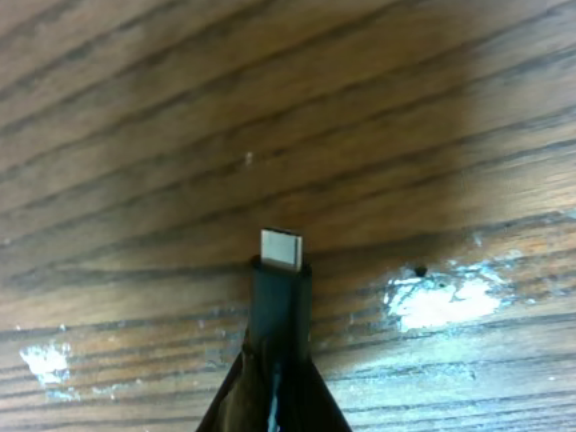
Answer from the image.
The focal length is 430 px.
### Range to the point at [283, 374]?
8.1 centimeters

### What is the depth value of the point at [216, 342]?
9.6 centimeters

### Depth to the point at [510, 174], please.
7.4 centimeters

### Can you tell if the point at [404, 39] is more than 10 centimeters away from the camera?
no

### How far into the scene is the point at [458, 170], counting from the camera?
7.5 centimeters

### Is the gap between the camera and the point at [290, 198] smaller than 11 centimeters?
yes

